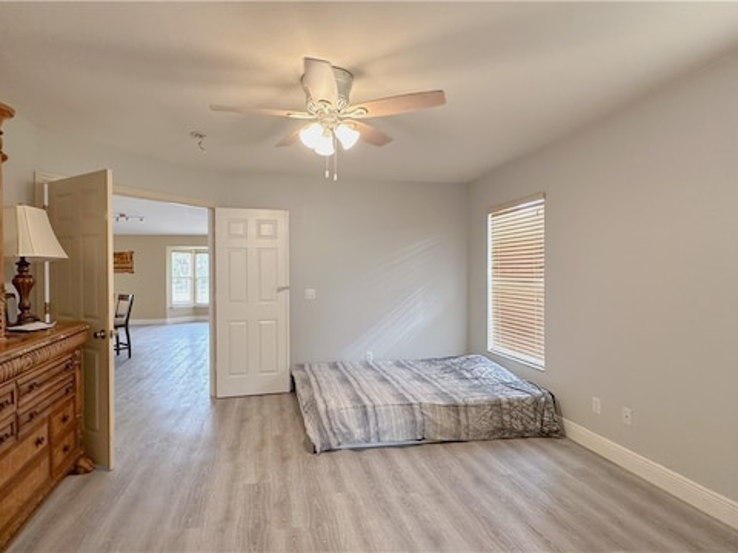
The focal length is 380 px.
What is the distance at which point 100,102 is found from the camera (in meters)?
2.20

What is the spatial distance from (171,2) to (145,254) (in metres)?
9.00

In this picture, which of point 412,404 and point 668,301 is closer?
point 668,301

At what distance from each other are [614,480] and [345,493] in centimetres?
168

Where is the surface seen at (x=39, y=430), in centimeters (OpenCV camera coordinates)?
(-175, 82, 183)

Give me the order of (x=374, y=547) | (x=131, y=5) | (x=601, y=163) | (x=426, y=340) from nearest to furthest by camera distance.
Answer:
(x=131, y=5)
(x=374, y=547)
(x=601, y=163)
(x=426, y=340)

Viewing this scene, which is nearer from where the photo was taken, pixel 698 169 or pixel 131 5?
pixel 131 5

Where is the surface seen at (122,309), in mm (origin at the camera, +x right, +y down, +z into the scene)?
(-4093, 548, 5860)

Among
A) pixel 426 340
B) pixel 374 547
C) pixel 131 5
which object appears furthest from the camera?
pixel 426 340

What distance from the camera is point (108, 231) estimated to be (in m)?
2.20

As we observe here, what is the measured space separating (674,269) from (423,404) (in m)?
1.79

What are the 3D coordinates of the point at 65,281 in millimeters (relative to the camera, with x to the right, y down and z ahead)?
(-2042, 37, 2339)

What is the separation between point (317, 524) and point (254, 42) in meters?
2.37

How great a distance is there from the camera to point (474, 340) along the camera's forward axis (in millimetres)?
4655

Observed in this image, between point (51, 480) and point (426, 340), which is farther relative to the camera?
point (426, 340)

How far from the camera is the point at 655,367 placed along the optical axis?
2.53 meters

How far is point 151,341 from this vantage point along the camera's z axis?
6.74m

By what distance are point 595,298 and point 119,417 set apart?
401 centimetres

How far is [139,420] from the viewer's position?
3123 mm

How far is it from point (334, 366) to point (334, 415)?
4.23 ft

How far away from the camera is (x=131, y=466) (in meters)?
2.37

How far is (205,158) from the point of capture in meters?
3.39

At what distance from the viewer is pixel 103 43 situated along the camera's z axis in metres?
1.64
